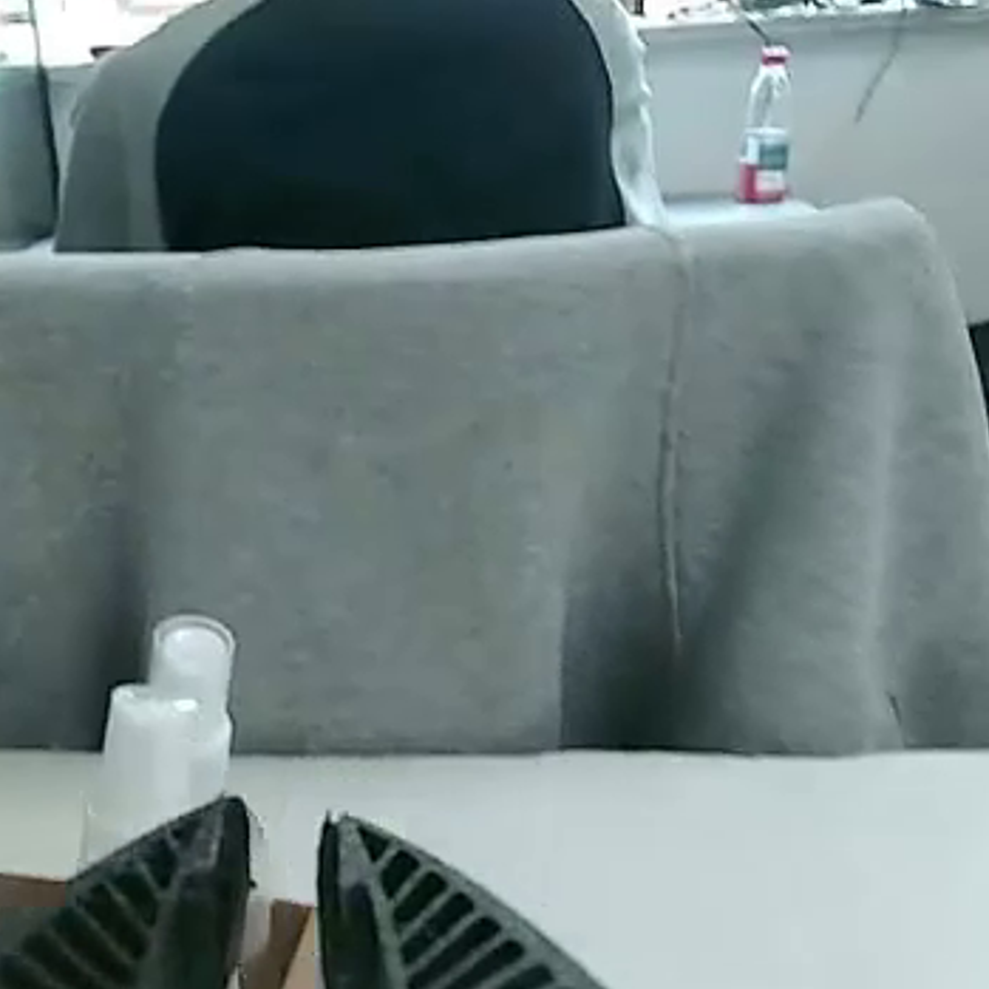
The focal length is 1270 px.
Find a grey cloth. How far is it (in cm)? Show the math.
Position in the image: (372, 466)
Opposite edges: (396, 250), (418, 748)
Span in the image = sqrt((418 - 396)^2 + (748 - 250)^2) = 498 px
Real span: about 19.6 cm
Distance = focal length * real span / span in the image = 1270 * 19.6 / 498 = 50.0 cm
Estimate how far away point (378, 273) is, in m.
0.46
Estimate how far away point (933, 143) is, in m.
1.86
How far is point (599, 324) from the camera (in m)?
0.45
